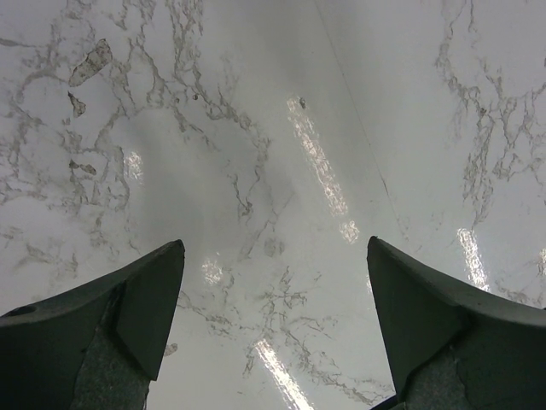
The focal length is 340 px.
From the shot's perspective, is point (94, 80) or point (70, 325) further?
point (94, 80)

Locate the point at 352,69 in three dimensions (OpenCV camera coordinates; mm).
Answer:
(41, -75, 183)

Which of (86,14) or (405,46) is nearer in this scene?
(86,14)

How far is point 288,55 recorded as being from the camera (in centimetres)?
17.4

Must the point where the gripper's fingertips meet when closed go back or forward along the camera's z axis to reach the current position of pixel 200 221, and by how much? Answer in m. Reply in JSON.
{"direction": "forward", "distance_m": 0.041}

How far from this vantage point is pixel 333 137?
0.630 feet

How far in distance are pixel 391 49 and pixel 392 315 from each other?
144 mm

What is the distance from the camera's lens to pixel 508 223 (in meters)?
0.238

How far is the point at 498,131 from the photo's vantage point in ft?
0.703

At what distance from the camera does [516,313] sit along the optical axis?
6.9 centimetres

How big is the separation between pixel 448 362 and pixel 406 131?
15.1cm

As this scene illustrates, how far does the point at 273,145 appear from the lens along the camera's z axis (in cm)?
18.6

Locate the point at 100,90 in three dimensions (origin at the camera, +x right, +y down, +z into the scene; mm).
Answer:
(-86, -56, 161)

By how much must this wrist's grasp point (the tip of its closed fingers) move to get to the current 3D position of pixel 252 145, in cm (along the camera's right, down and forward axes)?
(-1.3, -5.2, 3.5)

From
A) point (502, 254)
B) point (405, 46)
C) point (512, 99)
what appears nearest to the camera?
point (405, 46)

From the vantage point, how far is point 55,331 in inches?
2.51

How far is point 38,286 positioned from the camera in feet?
0.596

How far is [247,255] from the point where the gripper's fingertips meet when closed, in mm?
57

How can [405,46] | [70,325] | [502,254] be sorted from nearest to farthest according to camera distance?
[70,325] → [405,46] → [502,254]

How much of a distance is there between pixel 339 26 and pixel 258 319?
0.591 ft

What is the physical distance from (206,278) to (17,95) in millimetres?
132

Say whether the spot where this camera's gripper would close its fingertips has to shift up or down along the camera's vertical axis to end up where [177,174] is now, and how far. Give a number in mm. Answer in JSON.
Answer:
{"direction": "up", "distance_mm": 36}

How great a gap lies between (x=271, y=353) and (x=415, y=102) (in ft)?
0.609

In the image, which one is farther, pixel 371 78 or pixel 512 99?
pixel 512 99

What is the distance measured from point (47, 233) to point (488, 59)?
0.883 feet

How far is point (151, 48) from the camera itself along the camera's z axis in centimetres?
16.0

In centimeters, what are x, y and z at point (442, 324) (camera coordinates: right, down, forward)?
(4.0, 2.9, 8.2)
